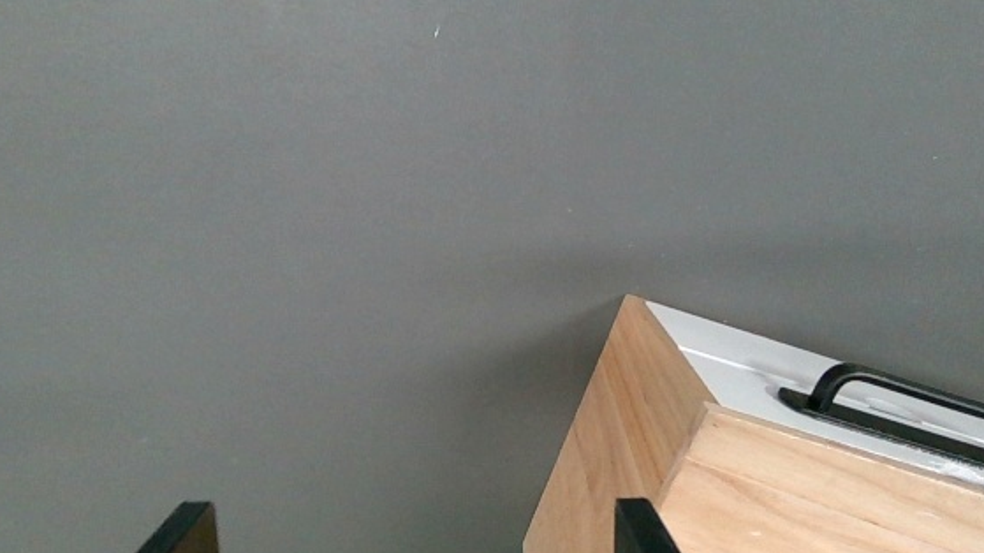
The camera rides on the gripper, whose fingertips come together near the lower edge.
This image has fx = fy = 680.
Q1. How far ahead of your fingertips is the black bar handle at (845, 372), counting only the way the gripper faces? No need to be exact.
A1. 24 cm

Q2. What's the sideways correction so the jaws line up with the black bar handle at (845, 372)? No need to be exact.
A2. Right 24 cm

